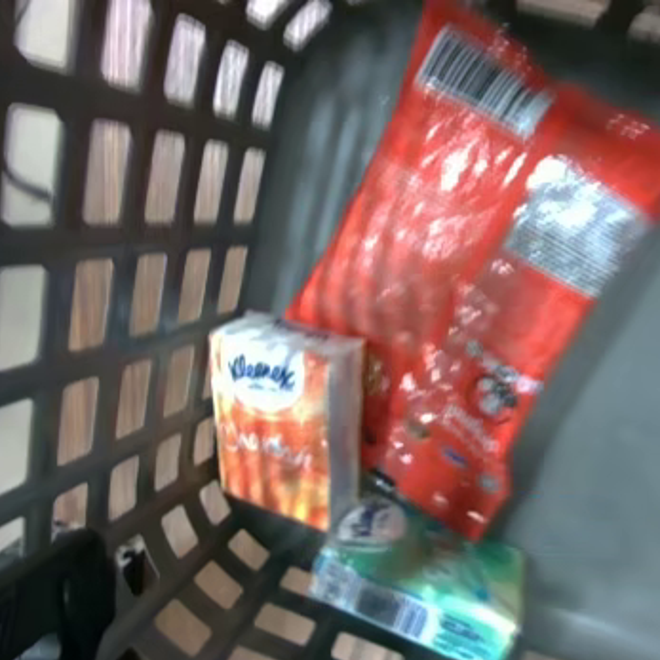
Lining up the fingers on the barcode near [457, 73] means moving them eleven millimetres right and sixty-three millimetres up.
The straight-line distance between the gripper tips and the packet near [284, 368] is one hundred twenty-five millimetres.
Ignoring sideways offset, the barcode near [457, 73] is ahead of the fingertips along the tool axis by one hundred forty-one millimetres.
